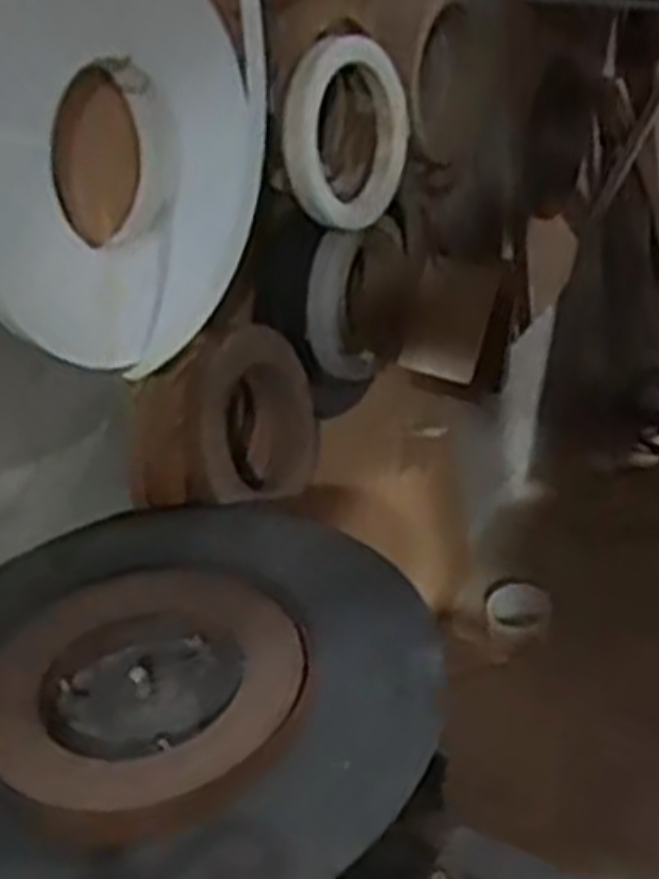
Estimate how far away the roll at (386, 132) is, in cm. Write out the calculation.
Endpoints: (345, 33), (345, 232)
Physical size ≈ 21.1 cm
Size in the image = 232 - 33 = 199 px
Focal length ≈ 1130 px
Depth = focal length × physical size / size in the image = 1130 × 21.1 / 199 = 119.8 cm
